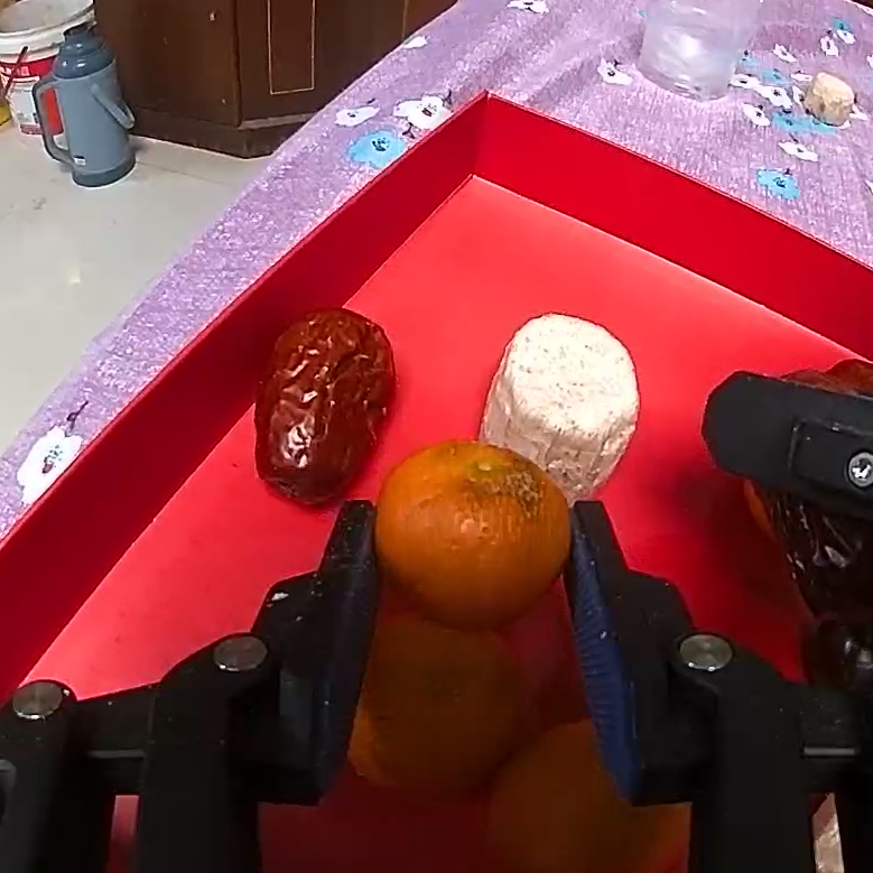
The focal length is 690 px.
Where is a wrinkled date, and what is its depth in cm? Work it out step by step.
Location: (331, 377)
Edge pixels: (261, 382), (378, 426)
Size in the image = √((378 − 261)² + (426 − 382)²) = 125 px
Real size ≈ 2.7 cm
Distance = focal length × real size / size in the image = 690 × 2.7 / 125 = 14.9 cm
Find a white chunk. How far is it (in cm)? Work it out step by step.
Location: (562, 407)
Edge pixels: (498, 368), (630, 436)
Size in the image = √((630 − 498)² + (436 − 368)²) = 148 px
Real size ≈ 3.2 cm
Distance = focal length × real size / size in the image = 690 × 3.2 / 148 = 14.9 cm
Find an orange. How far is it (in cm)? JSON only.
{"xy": [567, 837], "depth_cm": 8.5}
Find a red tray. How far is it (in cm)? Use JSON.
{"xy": [156, 548], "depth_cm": 13.0}
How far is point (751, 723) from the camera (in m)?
0.063
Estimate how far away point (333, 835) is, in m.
0.100
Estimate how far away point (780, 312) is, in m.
0.217
